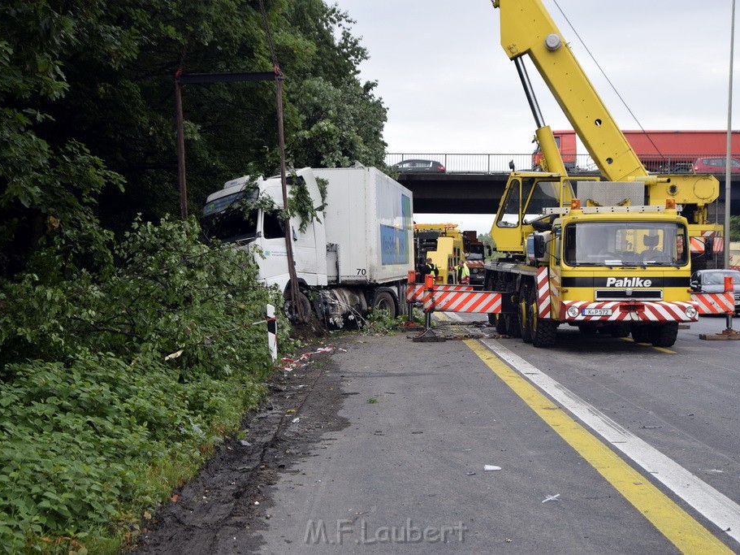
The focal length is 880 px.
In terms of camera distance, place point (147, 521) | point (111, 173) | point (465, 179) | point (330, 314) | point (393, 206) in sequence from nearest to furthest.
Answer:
point (147, 521) < point (111, 173) < point (330, 314) < point (393, 206) < point (465, 179)

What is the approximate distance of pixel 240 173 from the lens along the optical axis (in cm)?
2278

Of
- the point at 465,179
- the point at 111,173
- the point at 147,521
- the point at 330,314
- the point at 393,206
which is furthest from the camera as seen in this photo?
the point at 465,179

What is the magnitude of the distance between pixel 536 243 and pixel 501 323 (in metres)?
3.98

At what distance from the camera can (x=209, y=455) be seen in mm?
6991

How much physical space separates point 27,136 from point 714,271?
22770mm

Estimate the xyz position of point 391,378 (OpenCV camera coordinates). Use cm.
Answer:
(29, 134, 1168)

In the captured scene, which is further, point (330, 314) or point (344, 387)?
point (330, 314)

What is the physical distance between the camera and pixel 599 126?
56.9ft

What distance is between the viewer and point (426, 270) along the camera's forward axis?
34061 mm

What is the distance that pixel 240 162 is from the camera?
2280 centimetres

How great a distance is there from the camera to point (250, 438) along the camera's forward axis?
26.0 feet

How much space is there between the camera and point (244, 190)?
17514mm

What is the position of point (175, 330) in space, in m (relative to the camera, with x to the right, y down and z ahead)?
(-2.14, 0.58, 9.73)

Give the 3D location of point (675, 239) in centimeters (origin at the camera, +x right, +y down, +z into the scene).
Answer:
(516, -65, 1480)

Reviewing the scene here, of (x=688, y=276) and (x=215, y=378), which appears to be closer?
(x=215, y=378)

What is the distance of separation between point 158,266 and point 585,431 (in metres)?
5.67

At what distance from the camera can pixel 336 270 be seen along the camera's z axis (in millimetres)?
19656

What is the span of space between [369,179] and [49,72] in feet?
33.9

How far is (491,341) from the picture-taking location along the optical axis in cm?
1693

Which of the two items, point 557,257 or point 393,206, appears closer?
point 557,257

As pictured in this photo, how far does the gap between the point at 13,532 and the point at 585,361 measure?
10.2 meters

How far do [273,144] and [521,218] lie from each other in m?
7.50
